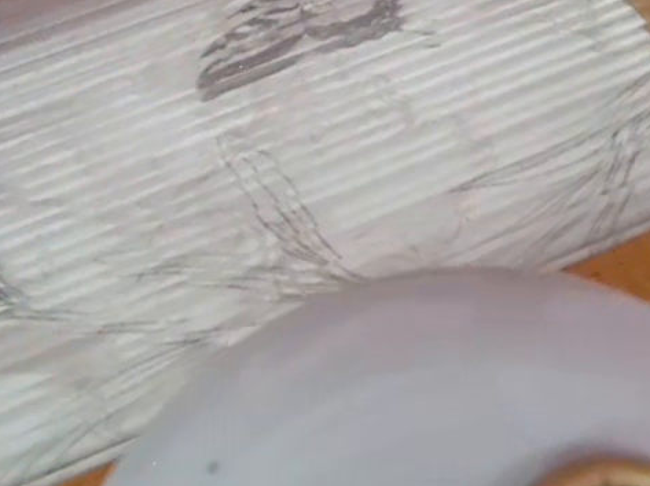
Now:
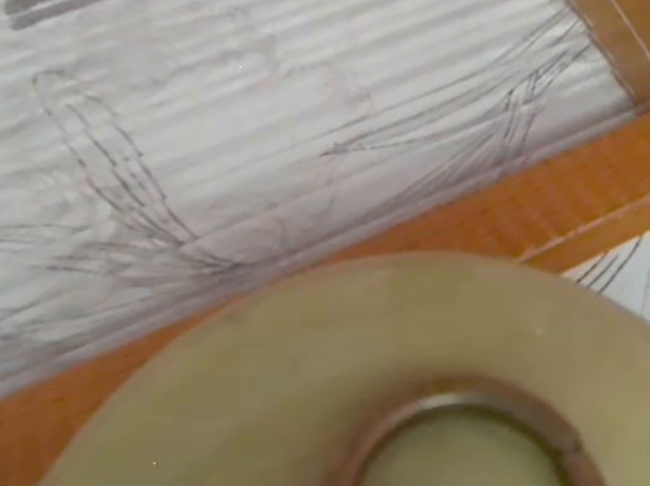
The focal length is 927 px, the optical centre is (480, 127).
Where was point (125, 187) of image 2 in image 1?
[287, 221]
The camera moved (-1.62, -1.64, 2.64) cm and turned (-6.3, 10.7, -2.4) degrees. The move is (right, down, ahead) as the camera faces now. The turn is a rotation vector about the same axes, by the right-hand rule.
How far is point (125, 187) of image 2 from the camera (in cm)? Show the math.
Match in image 1: (287, 221)
Lens distortion: small, but non-square pixels can throw off triangulation
Estimated depth ~ 19.0 cm
